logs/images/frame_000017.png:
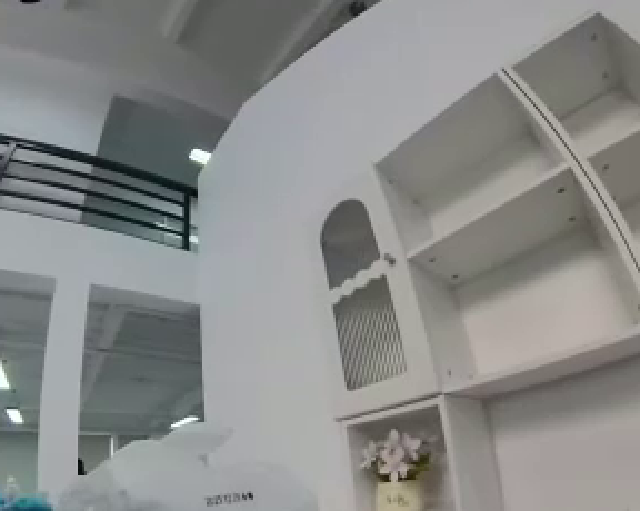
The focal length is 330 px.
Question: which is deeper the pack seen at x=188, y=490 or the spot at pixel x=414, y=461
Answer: The spot at pixel x=414, y=461.

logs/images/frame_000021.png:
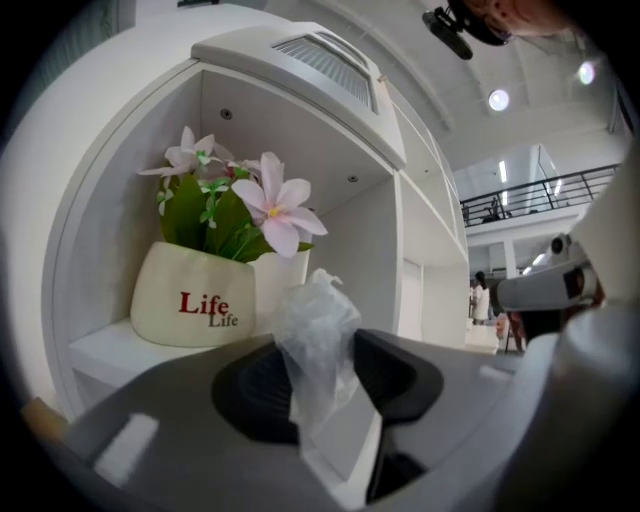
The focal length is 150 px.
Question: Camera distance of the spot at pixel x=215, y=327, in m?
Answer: Approximately 0.10 meters.

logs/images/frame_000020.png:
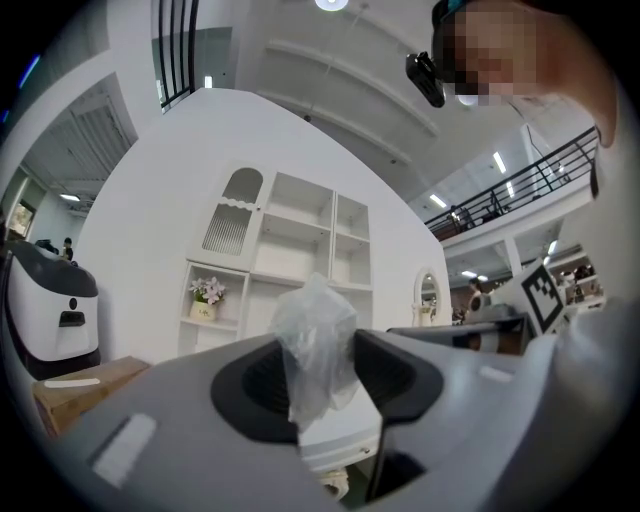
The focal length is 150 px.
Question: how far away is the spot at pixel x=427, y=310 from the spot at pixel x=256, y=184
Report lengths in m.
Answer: Approximately 1.73 meters.

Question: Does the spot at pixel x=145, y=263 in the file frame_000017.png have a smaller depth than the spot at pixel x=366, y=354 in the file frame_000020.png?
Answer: No.

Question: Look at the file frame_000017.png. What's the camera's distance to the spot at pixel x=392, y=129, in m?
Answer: Approximately 1.33 meters.

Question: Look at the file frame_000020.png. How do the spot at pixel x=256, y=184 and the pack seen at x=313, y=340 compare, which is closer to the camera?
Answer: The pack seen at x=313, y=340.

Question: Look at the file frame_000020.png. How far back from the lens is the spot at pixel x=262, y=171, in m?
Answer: Approximately 0.80 meters.

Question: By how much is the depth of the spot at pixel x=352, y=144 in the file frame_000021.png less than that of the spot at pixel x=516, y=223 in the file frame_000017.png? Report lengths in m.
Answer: 0.60 meters.

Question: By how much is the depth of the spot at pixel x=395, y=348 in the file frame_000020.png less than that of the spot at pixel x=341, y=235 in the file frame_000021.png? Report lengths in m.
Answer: 0.19 meters.

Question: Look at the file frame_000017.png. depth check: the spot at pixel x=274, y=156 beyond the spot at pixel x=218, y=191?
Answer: No.

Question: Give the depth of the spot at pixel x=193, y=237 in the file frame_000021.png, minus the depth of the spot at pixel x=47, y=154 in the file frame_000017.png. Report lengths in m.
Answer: -2.24 meters.

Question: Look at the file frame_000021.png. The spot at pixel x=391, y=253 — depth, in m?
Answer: Approximately 0.17 meters.

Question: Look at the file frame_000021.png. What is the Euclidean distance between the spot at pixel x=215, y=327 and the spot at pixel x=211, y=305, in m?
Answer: Approximately 0.02 meters.

